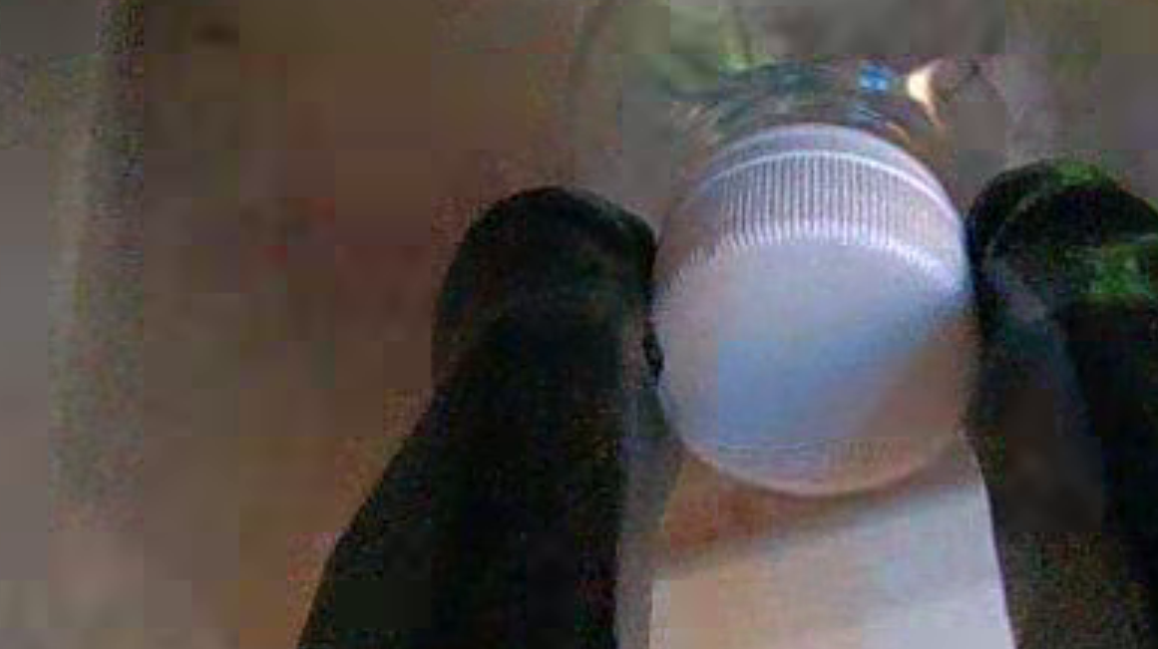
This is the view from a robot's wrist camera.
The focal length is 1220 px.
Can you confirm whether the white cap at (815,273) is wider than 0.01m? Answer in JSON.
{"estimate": true}
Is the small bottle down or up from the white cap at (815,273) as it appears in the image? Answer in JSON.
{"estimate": "up"}
